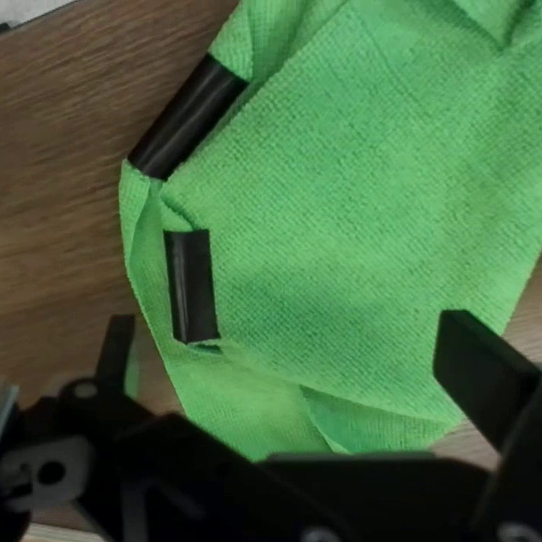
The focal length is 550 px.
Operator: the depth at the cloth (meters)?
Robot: 0.209 m
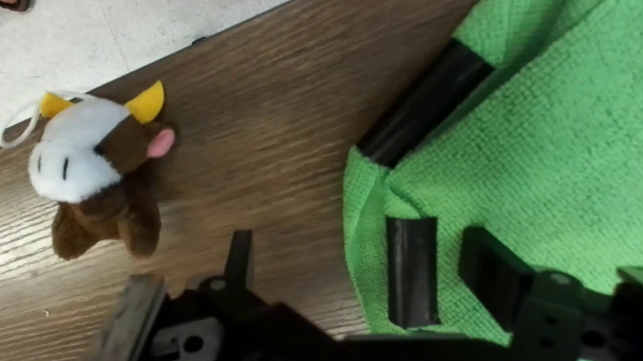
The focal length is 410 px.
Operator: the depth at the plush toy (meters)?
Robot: 0.150 m
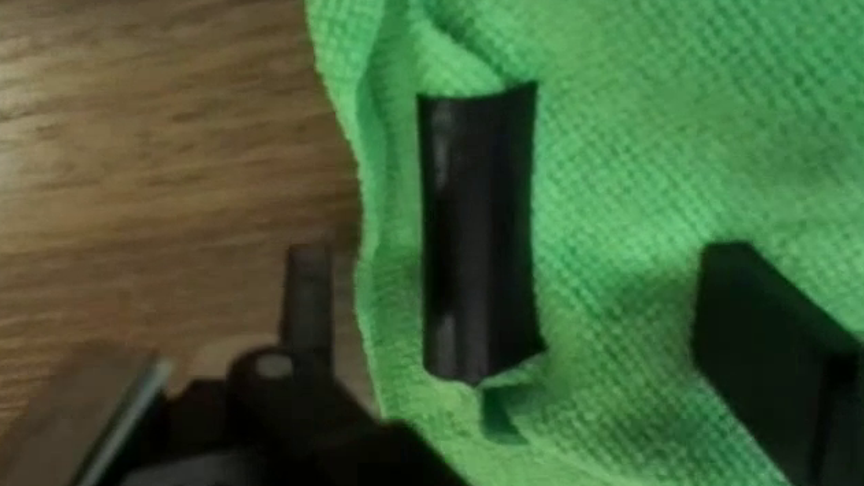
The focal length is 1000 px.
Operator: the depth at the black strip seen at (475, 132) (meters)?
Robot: 0.148 m
